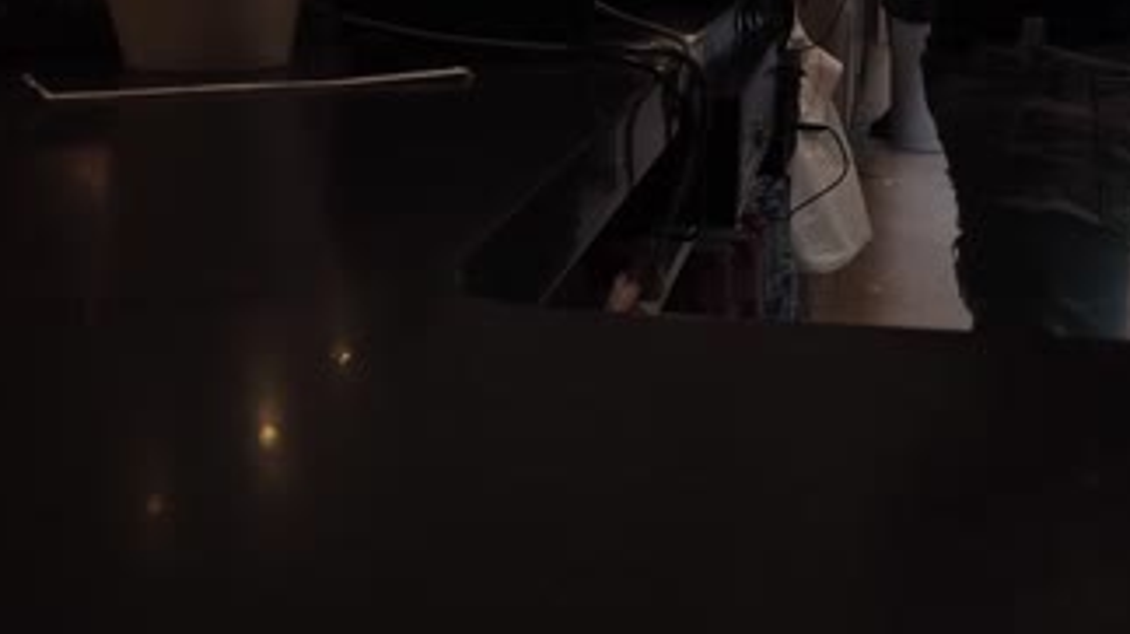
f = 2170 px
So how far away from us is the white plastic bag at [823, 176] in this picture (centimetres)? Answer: roughly 441.0 cm
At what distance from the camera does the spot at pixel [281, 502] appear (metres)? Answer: roughly 1.705 m
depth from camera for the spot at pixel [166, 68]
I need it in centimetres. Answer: roughly 246.9 cm
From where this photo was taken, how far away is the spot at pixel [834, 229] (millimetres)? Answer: roughly 4353 mm
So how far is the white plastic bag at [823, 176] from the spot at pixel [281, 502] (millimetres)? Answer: roughly 2754 mm
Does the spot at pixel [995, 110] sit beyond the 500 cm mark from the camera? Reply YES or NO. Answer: NO
